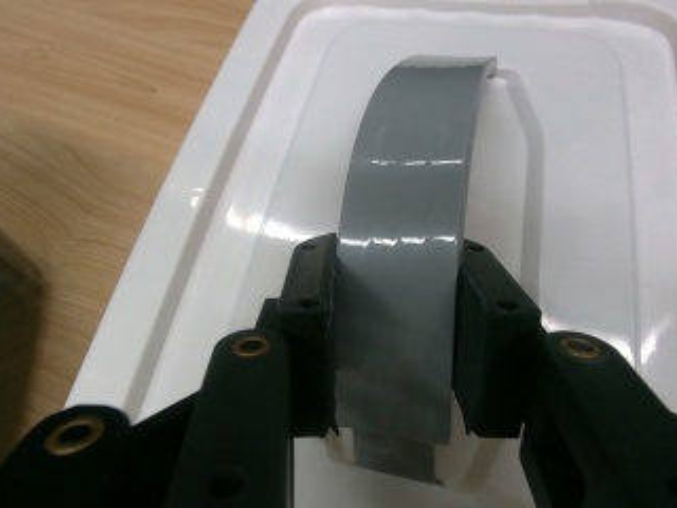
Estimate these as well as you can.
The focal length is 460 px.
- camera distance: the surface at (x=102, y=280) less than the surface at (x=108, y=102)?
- yep
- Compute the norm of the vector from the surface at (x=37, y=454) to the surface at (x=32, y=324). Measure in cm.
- About 19.9 centimeters apart.
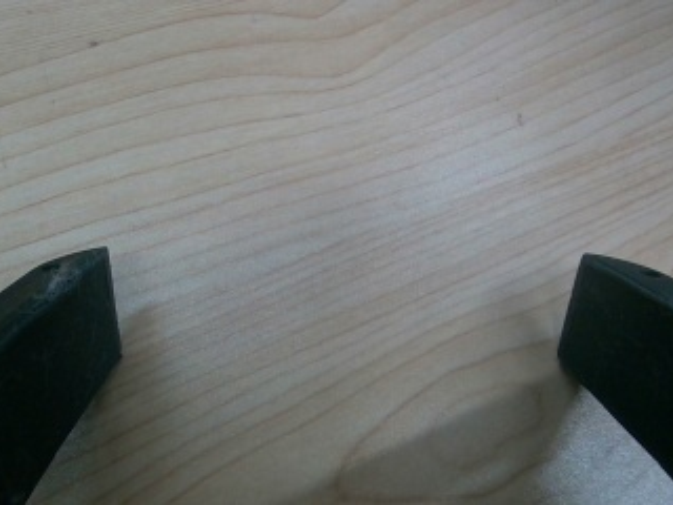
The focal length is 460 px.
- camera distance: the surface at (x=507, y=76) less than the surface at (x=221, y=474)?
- nope
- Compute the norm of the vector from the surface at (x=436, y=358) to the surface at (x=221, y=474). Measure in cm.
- About 4.9 centimeters apart.
